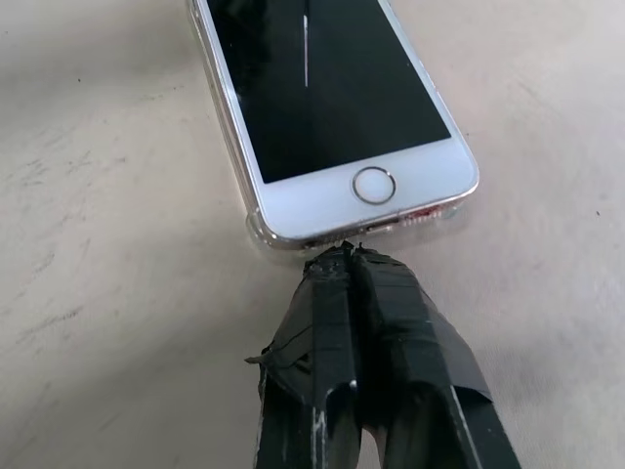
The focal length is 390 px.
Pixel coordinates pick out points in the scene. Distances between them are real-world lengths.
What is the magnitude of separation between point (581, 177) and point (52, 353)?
15.7 centimetres

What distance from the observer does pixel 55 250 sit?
0.330ft

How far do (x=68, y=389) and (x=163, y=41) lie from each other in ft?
0.35

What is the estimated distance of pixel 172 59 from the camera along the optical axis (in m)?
0.12

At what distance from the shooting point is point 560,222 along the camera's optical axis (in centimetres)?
11.3

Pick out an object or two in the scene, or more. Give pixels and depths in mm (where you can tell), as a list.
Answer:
- clear plastic phone case (255, 226)
- round home button (375, 185): 100 mm

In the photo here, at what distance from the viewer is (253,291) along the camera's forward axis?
3.95 inches

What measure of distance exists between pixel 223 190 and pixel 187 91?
37 mm

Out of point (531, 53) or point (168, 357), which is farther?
point (531, 53)

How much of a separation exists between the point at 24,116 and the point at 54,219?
0.121 feet

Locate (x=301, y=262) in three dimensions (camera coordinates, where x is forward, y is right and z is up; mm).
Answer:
(104, -2, -8)

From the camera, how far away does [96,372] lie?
90 mm

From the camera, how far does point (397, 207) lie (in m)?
0.10

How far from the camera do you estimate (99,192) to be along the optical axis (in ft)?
0.35

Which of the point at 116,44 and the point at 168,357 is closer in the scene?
the point at 168,357

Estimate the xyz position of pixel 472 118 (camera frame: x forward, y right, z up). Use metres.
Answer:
(0.123, 0.053, 0.037)

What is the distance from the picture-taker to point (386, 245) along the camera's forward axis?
10.4 cm
